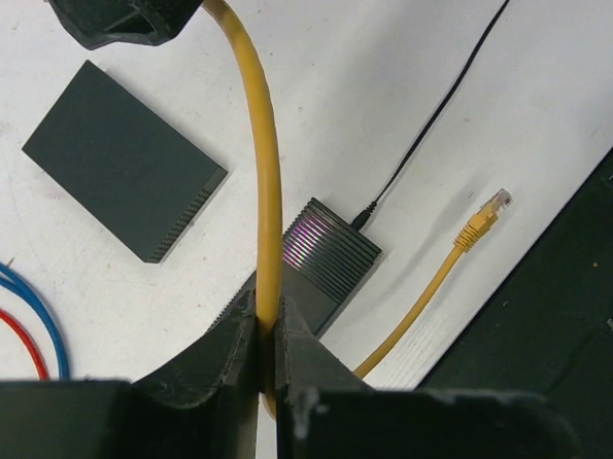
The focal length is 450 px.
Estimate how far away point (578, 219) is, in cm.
31.9
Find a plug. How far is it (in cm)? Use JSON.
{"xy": [482, 220], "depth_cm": 32.4}
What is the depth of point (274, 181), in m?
0.123
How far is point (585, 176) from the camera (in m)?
0.321
